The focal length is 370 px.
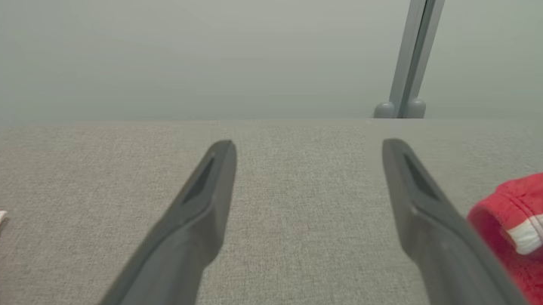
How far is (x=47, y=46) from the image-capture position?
2.022 feet

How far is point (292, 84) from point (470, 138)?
1.205ft

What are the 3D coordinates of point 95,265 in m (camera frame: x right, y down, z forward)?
(-0.106, 0.069, 0.245)

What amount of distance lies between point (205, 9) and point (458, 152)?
44.7cm

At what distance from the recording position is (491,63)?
2.262ft

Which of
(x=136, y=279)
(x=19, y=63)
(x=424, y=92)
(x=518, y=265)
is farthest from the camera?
(x=424, y=92)

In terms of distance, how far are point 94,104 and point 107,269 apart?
0.508 m

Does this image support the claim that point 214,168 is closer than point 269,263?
Yes

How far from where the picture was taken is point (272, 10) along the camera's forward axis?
0.604 m

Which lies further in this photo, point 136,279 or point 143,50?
point 143,50

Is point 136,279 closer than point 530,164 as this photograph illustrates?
Yes

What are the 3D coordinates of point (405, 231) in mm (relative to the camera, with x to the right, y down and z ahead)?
(31, 18, 83)

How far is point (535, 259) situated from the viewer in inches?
8.46

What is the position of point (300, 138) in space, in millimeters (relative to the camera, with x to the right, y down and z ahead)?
(32, -15, 380)

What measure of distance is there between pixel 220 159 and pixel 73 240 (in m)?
0.206

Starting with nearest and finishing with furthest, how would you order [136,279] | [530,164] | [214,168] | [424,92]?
[136,279]
[214,168]
[530,164]
[424,92]

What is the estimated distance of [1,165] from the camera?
33.7 centimetres

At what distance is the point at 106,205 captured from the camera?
0.289 metres

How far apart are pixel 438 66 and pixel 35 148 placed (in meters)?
0.658

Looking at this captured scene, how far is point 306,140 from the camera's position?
37.4 centimetres

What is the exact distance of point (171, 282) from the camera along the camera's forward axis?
70mm

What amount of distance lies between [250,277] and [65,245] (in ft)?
0.400

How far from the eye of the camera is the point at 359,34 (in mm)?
636
